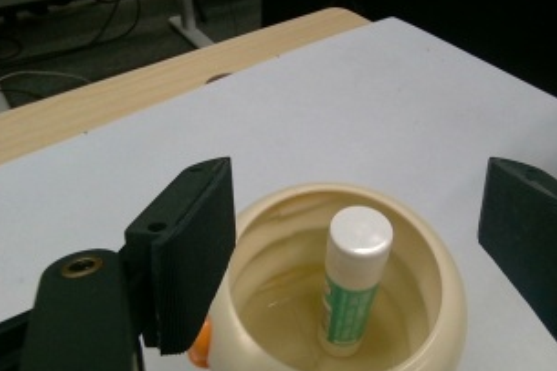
Where along the depth axis is the green label, counting from the camera? 171 millimetres
teleop here, will the green glue stick fit between the pads at 50 millimetres open? Yes
what depth is the green glue stick at 154 millimetres
